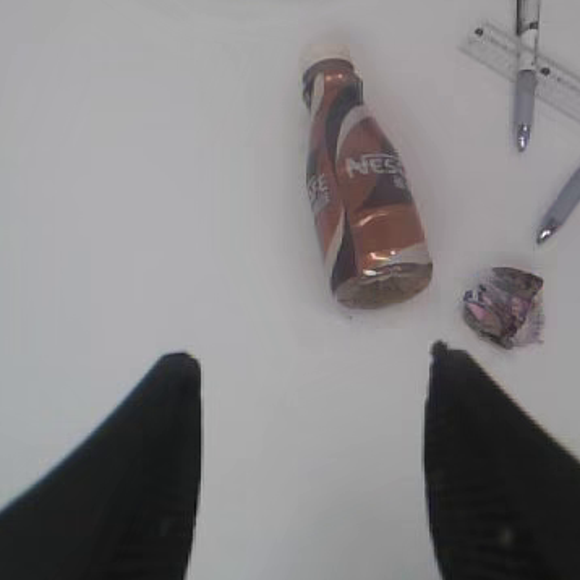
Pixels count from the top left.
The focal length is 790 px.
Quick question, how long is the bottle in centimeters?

Somewhere around 16.2 centimetres.

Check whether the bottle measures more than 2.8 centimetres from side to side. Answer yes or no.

yes

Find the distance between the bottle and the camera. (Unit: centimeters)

Somewhere near 42.0 centimetres.

